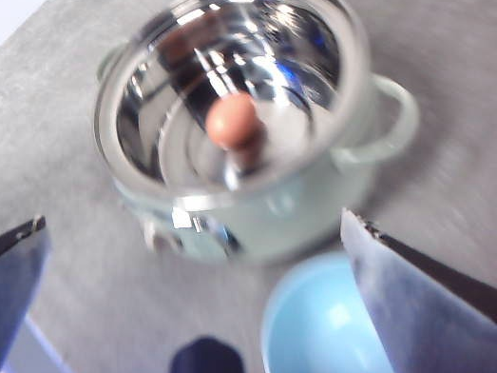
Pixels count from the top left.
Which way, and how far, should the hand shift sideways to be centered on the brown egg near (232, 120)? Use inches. I'd say 1 inch right.
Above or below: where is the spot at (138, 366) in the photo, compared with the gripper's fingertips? In the photo, the spot at (138, 366) is below the gripper's fingertips.
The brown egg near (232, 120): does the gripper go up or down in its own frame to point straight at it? Go down.
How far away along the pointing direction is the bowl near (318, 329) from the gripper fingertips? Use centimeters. 15 centimeters ahead.
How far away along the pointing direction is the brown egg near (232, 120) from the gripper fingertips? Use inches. Something like 10 inches.
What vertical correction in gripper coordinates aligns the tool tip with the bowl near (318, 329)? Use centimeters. Go 18 centimeters down.
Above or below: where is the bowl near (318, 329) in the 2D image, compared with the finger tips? The bowl near (318, 329) appears below the finger tips in the 2D image.
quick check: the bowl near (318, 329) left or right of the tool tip Right, judging by the image.
